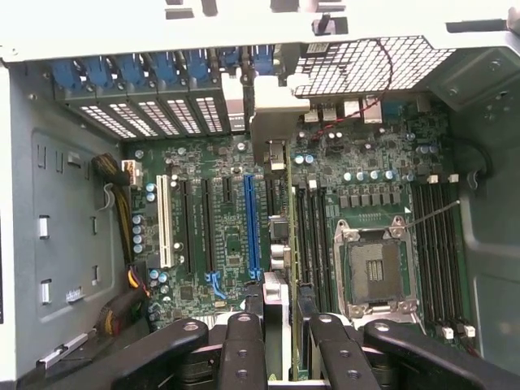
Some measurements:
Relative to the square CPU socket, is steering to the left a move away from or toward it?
away from
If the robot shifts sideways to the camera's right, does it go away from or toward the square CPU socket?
toward
